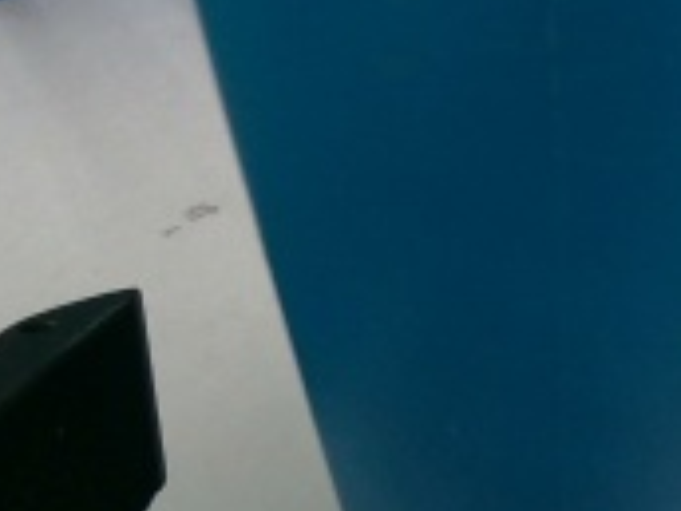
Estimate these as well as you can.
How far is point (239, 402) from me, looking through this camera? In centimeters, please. That's 18.7 cm.
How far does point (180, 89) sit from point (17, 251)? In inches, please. Looks like 3.3 in.
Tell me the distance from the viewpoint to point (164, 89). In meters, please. I'd say 0.302 m.
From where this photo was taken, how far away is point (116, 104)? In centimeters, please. About 29.9 cm.
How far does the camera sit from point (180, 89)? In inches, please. Looks like 11.8 in.
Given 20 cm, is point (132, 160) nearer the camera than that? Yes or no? no
